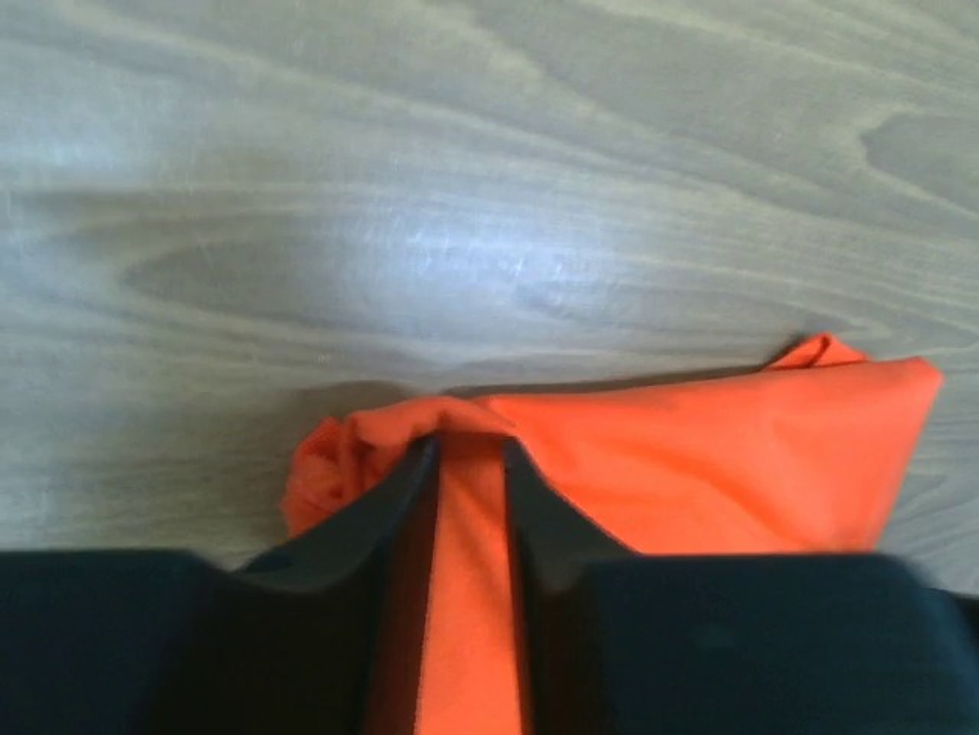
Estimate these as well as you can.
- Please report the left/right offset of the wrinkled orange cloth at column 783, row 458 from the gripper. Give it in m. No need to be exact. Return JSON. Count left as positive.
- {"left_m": -0.10}
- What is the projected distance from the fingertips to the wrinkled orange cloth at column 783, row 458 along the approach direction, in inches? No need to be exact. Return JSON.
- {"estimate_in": 1}
